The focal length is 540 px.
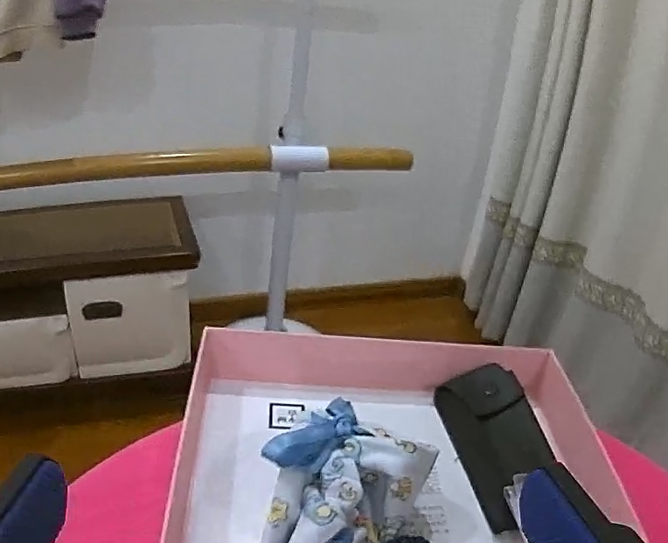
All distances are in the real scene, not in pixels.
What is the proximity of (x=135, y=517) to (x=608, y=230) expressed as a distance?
1.332 metres

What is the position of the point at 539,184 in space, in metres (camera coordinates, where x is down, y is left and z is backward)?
(-0.268, -0.626, -1.586)

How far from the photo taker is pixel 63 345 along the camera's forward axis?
136.6cm

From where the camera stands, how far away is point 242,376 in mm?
461

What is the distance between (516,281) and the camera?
1.702 meters

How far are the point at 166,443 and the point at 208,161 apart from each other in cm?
101.0

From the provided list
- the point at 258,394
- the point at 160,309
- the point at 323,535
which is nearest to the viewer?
the point at 323,535

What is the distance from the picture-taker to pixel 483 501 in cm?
38.2

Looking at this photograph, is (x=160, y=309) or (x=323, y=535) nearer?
(x=323, y=535)

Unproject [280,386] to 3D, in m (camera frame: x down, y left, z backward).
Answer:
(0.098, 0.046, -0.466)

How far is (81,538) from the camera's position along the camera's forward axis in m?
0.307

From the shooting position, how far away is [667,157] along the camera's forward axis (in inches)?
45.11

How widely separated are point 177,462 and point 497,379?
27.2 cm

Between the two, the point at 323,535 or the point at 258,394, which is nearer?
the point at 323,535

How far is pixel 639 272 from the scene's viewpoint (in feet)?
4.192

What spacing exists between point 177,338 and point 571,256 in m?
1.191

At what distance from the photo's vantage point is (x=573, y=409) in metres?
0.431

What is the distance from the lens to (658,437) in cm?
117.7

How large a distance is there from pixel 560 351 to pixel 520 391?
4.094 feet

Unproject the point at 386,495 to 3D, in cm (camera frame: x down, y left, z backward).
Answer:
(14.6, -3.7, -34.2)

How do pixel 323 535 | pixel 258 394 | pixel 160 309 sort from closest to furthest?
pixel 323 535 < pixel 258 394 < pixel 160 309

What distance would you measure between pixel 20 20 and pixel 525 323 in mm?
1709
